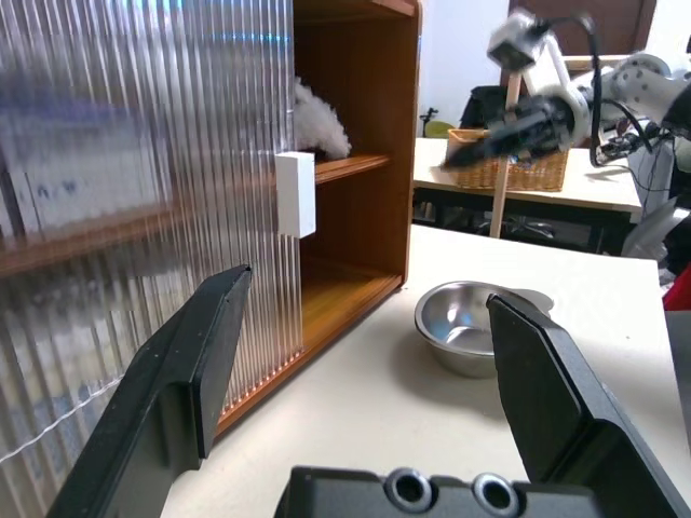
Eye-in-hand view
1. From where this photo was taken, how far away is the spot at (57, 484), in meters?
roughly 0.208 m
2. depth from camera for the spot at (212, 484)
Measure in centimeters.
roughly 27.1 cm
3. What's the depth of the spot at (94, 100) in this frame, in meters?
roughly 0.188 m
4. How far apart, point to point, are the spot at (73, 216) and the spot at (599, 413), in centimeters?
roughly 21.0 cm
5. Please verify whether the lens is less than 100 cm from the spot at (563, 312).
yes
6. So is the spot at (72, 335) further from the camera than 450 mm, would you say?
no
